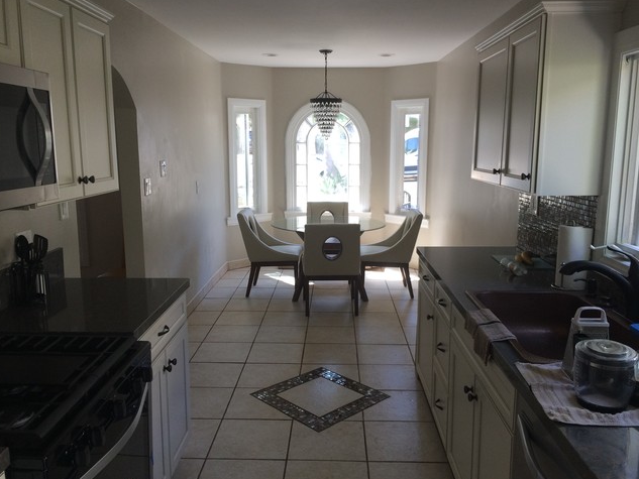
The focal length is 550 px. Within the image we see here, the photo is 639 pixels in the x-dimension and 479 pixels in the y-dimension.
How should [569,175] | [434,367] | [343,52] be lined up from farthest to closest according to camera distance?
[343,52] → [434,367] → [569,175]

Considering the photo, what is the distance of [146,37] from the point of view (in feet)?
12.8

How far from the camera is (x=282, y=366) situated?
376 centimetres

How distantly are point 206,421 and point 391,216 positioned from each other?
4193mm

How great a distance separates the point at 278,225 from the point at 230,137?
5.00 feet

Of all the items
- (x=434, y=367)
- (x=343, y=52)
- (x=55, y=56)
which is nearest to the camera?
(x=55, y=56)

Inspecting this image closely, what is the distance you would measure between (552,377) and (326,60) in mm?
4889

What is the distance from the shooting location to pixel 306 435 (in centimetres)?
290

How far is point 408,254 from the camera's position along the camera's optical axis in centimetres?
531

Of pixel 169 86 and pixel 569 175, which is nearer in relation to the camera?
pixel 569 175

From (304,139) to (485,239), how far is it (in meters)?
3.26

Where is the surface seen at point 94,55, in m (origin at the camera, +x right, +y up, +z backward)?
(-0.96, 0.78, -2.36)

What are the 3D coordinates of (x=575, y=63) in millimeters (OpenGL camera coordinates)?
(1068, 735, -2309)

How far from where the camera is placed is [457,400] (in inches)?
91.8

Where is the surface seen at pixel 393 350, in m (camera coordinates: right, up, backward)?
(0.54, -0.81, -4.05)

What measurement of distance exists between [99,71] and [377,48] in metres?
3.35

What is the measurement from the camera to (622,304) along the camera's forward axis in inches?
85.9

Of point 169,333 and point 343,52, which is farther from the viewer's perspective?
point 343,52

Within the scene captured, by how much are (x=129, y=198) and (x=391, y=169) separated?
3668 mm

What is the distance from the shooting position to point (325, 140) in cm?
689

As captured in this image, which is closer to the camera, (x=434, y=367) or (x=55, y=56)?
(x=55, y=56)

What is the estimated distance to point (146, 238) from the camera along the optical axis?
3918 millimetres

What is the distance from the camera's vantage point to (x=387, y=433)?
292cm
